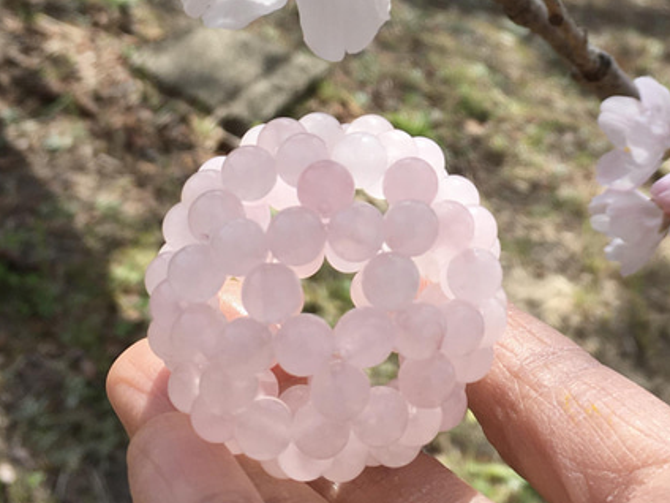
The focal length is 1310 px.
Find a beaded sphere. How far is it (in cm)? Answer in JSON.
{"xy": [294, 348], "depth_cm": 19.2}
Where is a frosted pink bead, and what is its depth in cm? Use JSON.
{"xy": [304, 344], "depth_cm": 19.3}
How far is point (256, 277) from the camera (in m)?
0.193
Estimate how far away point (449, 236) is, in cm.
20.5
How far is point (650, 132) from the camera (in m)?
0.198
